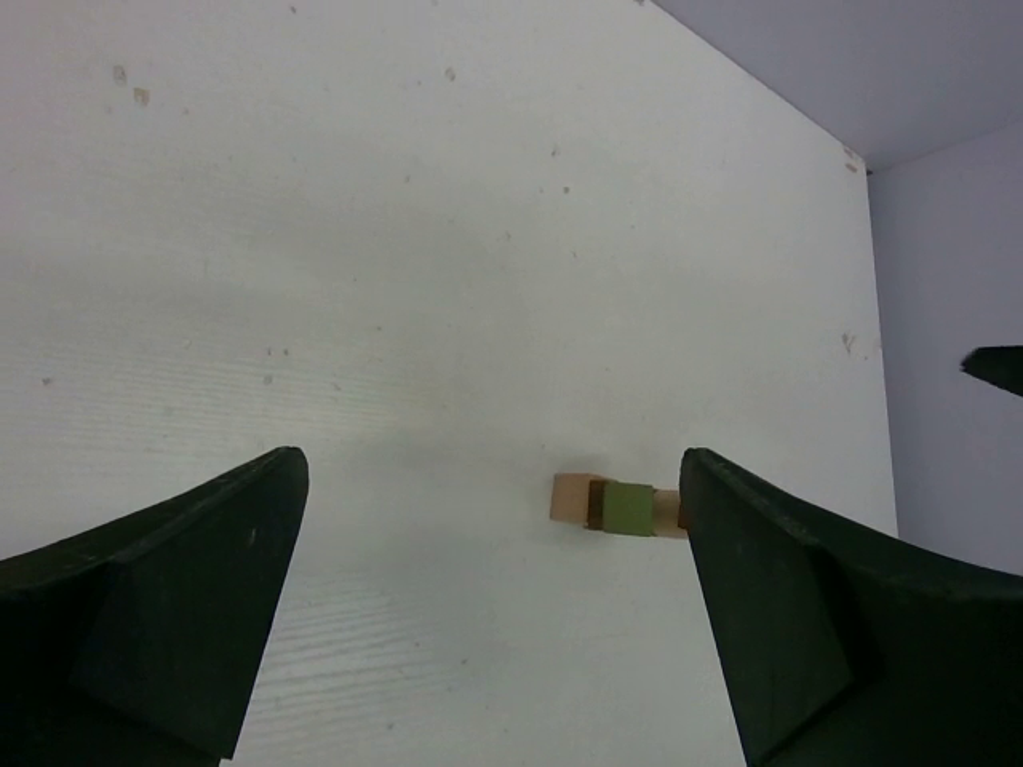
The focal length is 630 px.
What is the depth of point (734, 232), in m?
0.575
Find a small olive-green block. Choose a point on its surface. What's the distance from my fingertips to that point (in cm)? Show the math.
Where the fingertips would meet: pixel (487, 491), depth ≈ 14.8 cm
Small olive-green block: pixel (627, 502), depth ≈ 36.7 cm
Ahead = object depth - fingertip depth = 36.7 - 14.8 = 21.9 cm
Right of the fingertips ≈ 7.0 cm
Down from the fingertips ≈ 4.3 cm
Distance = √(ahead² + right² + down²) = √(21.9² + 7.0² + 4.3²) = 23.4 cm
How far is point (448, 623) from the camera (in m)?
0.337
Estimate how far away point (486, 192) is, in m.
0.391
